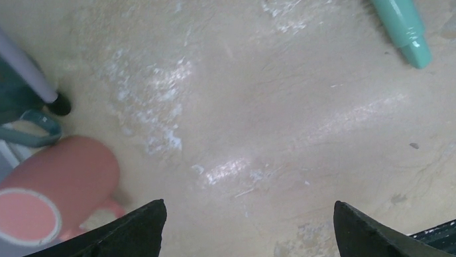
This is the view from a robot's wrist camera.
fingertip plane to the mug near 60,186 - 6.6 centimeters.
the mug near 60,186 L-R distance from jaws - Left 17.1 centimeters.
